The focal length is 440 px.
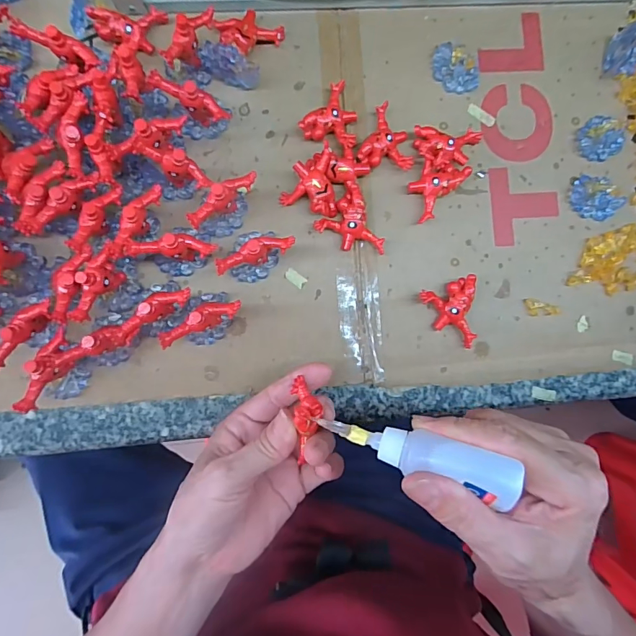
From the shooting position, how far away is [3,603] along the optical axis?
1.056m

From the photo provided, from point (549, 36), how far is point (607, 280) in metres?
0.187

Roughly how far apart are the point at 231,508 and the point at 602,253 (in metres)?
0.303

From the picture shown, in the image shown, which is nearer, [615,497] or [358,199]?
[358,199]

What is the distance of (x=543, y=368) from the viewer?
313mm

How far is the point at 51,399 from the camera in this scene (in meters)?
0.288

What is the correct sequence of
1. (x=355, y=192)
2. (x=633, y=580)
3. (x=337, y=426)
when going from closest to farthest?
(x=337, y=426) → (x=355, y=192) → (x=633, y=580)

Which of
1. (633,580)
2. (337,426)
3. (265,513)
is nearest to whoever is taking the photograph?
(337,426)

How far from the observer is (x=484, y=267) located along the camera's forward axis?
12.31 inches

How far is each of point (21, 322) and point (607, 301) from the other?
38.7 cm

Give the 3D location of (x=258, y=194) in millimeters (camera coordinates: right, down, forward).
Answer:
(-42, -87, 306)

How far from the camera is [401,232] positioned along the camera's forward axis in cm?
30.9

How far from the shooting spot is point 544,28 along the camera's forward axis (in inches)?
12.67

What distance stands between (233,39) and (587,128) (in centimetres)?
26.0

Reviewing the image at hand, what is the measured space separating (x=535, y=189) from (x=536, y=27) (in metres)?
0.123

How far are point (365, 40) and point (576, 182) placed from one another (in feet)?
0.610

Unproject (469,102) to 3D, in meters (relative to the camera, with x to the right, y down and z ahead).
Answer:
(0.112, -0.158, 0.316)

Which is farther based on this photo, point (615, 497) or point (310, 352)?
point (615, 497)

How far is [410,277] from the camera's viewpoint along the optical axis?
30.9 cm

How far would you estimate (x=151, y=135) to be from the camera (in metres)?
0.265

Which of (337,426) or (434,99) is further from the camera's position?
(434,99)

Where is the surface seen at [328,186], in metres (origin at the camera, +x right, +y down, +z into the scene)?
(0.007, -0.088, 0.290)

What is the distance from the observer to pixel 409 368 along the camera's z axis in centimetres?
30.9
